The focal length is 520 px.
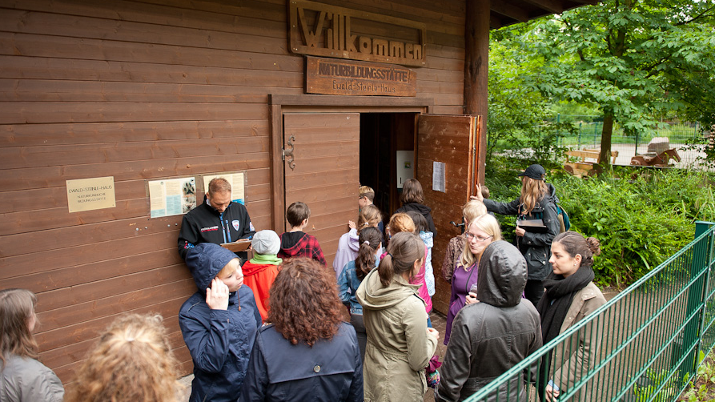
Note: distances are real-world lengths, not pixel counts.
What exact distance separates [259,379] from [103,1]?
3180 millimetres

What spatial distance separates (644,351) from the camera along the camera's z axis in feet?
11.3

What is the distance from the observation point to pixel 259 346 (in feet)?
7.64

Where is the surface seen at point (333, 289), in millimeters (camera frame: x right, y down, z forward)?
(-115, 424, 2502)

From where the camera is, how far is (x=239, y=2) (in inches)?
184

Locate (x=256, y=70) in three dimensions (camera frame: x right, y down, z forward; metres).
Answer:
(-0.93, -1.20, 4.86)

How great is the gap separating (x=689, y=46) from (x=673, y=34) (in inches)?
17.6

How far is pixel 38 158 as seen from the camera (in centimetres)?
373

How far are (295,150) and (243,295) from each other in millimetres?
2519

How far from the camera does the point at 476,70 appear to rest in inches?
271

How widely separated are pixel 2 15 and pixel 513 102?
1075 centimetres

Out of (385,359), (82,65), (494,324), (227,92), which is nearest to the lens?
(494,324)

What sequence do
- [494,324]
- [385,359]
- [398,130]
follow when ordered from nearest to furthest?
1. [494,324]
2. [385,359]
3. [398,130]

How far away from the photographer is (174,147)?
4.42 m

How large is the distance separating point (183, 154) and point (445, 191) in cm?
323

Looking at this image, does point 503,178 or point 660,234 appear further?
point 503,178

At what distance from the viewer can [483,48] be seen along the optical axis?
6.85 metres

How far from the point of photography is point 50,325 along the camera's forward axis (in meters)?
3.86

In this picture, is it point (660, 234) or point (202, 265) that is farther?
point (660, 234)

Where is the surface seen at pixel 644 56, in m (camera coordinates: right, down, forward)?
(5.70, -2.86, 10.34)

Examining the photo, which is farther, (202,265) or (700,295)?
(700,295)

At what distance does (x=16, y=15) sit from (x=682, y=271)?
5.06m

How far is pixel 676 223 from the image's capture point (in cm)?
799
